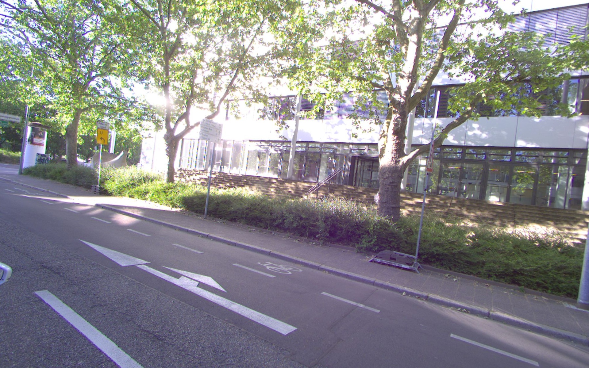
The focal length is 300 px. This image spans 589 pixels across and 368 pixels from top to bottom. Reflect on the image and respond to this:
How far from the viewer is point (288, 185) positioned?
19.4m

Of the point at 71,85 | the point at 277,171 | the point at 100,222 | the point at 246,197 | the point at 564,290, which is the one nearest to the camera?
the point at 564,290

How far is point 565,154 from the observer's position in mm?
16789

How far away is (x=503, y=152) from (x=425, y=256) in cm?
1861

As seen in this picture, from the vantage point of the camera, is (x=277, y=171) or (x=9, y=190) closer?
(x=9, y=190)

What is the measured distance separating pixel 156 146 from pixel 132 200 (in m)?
16.5

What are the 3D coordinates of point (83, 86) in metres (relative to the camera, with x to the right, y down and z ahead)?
(-13.48, -6.46, 19.26)

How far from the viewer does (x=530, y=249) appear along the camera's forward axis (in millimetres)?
7257

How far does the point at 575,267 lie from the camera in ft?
21.2

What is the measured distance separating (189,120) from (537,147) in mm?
18785

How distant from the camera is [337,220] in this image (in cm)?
879

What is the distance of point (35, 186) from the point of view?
1598 centimetres

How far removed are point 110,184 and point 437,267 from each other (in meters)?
14.9

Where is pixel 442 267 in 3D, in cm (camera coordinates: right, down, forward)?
(356, 176, 733)

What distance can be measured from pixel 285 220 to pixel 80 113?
690 inches

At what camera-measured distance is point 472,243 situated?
8.06m

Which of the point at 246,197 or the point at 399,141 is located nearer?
the point at 399,141

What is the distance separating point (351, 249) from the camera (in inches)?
330

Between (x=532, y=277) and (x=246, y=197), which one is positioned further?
(x=246, y=197)

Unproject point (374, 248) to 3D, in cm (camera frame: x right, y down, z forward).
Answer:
(211, 145, 809)

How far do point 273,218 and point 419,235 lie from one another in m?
4.52

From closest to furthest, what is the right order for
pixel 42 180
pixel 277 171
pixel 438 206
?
pixel 438 206, pixel 42 180, pixel 277 171

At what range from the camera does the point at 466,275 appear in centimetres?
695
